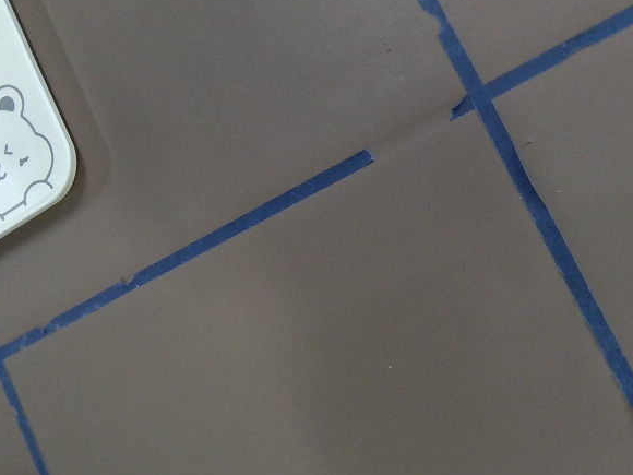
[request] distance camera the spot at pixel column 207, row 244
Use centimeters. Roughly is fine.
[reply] 34
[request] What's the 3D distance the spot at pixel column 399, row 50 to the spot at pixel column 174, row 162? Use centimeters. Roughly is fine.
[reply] 17
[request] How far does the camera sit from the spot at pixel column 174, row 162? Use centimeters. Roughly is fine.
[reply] 35
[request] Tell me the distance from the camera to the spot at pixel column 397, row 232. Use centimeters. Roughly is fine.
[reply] 31
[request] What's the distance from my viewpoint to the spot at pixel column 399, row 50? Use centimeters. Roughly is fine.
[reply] 31
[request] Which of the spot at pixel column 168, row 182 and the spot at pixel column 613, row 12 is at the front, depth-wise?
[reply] spot at pixel column 613, row 12
